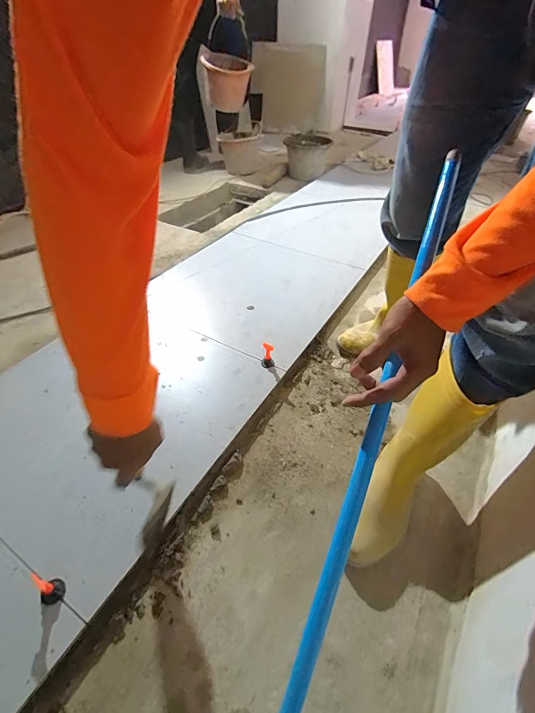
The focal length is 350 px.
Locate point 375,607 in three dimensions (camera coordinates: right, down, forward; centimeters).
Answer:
(17.0, 39.6, 54.9)

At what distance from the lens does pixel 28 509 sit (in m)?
0.632

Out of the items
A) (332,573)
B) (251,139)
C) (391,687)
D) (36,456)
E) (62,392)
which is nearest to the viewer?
(332,573)

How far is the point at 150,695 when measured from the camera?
47.1cm

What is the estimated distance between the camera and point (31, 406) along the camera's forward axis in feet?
2.598

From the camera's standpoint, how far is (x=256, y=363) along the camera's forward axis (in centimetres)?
89.7

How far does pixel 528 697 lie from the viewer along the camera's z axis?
0.312 metres

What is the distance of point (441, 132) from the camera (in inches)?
21.22

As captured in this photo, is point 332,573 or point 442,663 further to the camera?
point 442,663

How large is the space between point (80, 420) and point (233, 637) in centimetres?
51.6

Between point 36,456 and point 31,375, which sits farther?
point 31,375

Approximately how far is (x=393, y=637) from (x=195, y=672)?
0.292 metres

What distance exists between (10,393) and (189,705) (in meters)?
0.717

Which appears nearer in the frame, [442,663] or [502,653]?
[502,653]

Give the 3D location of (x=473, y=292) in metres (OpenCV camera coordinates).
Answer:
(0.204, -0.064, 0.345)

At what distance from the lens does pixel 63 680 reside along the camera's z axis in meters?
0.482

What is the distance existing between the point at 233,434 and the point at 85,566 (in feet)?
1.093

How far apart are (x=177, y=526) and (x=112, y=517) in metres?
0.113

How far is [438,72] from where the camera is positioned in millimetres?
498

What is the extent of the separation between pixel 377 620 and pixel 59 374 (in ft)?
2.710

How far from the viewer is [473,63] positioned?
0.480 meters

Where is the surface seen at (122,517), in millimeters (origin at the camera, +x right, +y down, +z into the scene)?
(-254, 283, 612)

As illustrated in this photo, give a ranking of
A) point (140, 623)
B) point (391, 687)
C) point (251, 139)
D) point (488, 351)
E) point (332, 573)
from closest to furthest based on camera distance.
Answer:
point (332, 573) → point (488, 351) → point (391, 687) → point (140, 623) → point (251, 139)
